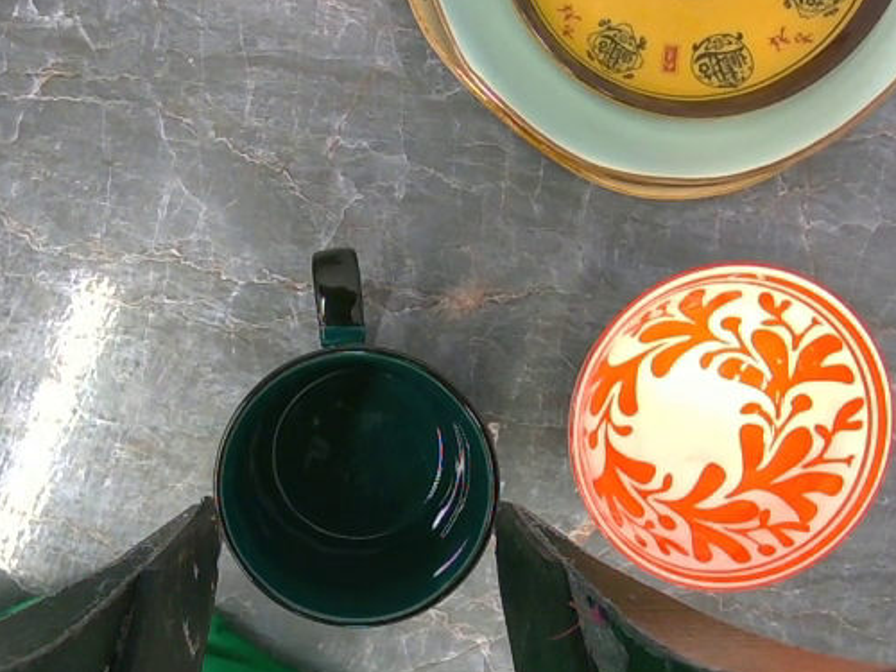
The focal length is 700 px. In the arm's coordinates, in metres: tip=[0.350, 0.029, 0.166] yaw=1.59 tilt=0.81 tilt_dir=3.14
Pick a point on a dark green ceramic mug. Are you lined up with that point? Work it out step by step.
Dark green ceramic mug: at (355, 479)
Where the gripper would land if it went straight down: (354, 457)
Error right in the image ≈ 0.001 m
Error up in the image ≈ -0.009 m
Image right, in the arm's axes = (cos(yaw), sin(yaw)) = (cos(1.59), sin(1.59)) = (-0.019, 1.000)
Image up, in the arm's axes = (-sin(yaw), cos(yaw)) = (-1.000, -0.019)
Move = error right × image right + error up × image up = 0.001 × (-0.019, 1.000) + (-0.009) × (-1.000, -0.019) = (0.009, 0.001) m
Target = tip + move = (0.350, 0.029) + (0.009, 0.001) = (0.359, 0.030) m
Distance to move = √(0.009² + 0.001²) = 0.009 m
Lined up (within 0.02 m)? 0.009 < 0.02, so yes
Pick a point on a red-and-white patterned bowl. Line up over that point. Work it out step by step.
Red-and-white patterned bowl: at (730, 416)
Where the gripper would land if it went straight down: (354, 457)
Error right in the image ≈ 0.154 m
Error up in the image ≈ 0.016 m
Image right, in the arm's axes = (cos(yaw), sin(yaw)) = (cos(1.59), sin(1.59)) = (-0.019, 1.000)
Image up, in the arm's axes = (-sin(yaw), cos(yaw)) = (-1.000, -0.019)
Move = error right × image right + error up × image up = 0.154 × (-0.019, 1.000) + 0.016 × (-1.000, -0.019) = (-0.019, 0.154) m
Target = tip + move = (0.350, 0.029) + (-0.019, 0.154) = (0.331, 0.183) m
Distance to move = √((-0.019)² + 0.154²) = 0.155 m
Lined up to begin with (within 0.02 m)? 0.155 ≥ 0.02, so no
